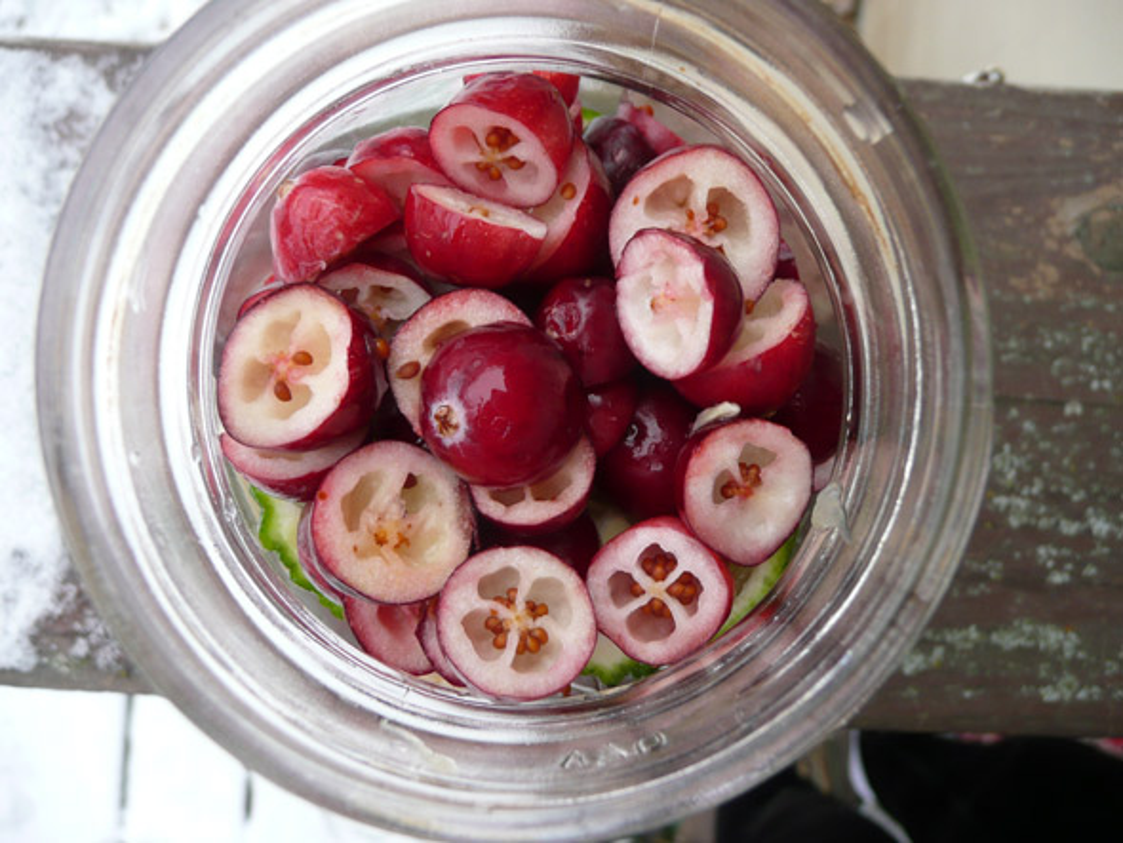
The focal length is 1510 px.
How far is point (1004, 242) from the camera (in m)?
0.209
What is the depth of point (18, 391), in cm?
20.6
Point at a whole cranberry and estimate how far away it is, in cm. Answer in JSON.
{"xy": [501, 404], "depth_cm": 14.9}
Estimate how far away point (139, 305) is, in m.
0.163
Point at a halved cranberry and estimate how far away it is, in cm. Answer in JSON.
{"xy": [705, 210], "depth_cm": 16.2}
